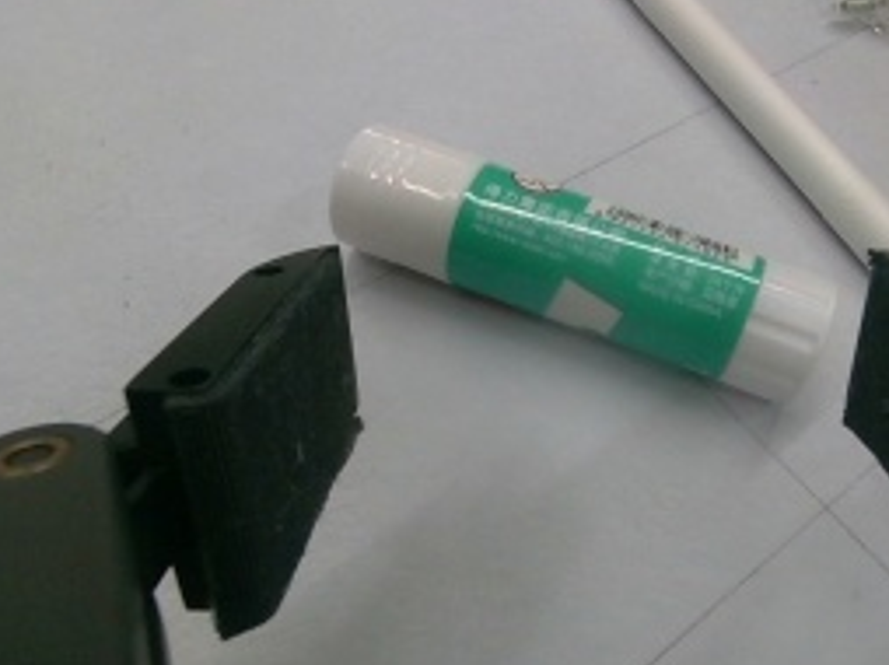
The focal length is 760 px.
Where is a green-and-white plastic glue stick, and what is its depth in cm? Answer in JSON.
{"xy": [582, 260], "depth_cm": 13.9}
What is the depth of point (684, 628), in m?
0.13
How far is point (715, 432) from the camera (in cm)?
14.8
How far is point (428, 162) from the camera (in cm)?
14.6
